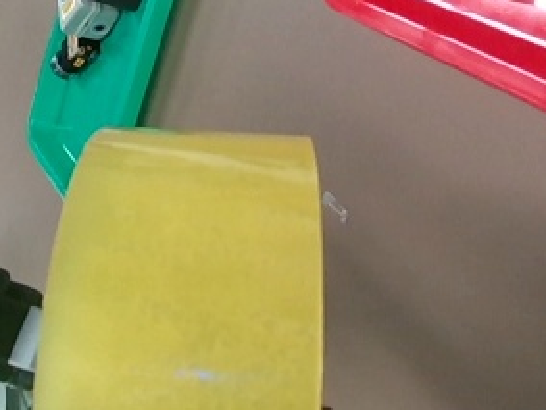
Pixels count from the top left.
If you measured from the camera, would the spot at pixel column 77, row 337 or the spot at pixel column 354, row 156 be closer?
The spot at pixel column 77, row 337.

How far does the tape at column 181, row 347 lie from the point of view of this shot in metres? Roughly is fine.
0.15 metres.

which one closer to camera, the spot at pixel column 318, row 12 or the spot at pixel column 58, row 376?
The spot at pixel column 58, row 376.

